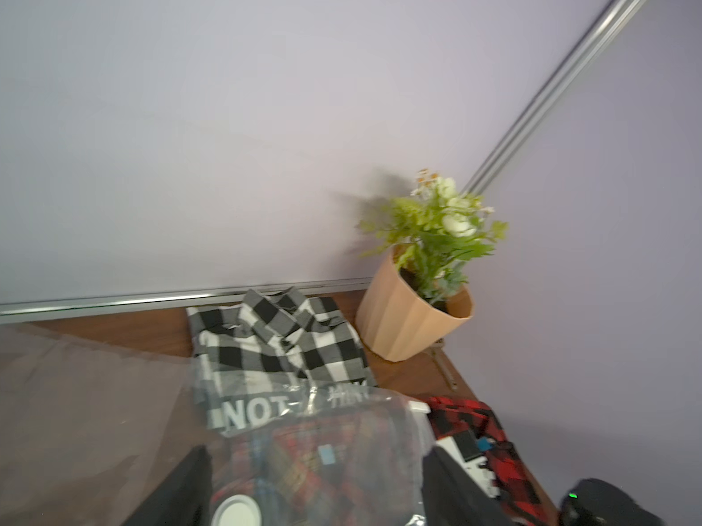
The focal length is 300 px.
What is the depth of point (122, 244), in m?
0.425
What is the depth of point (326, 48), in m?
0.370
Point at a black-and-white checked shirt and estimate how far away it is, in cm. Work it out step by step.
Position in the image: (274, 341)
Edge pixels: (193, 351), (356, 333)
Size in the image = √((356 − 193)² + (351 − 333)²) = 164 px
True size ≈ 29.4 cm
Depth = focal length × true size ÷ size in the image = 300 × 29.4 ÷ 164 = 53.8 cm
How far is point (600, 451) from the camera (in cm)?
56.0
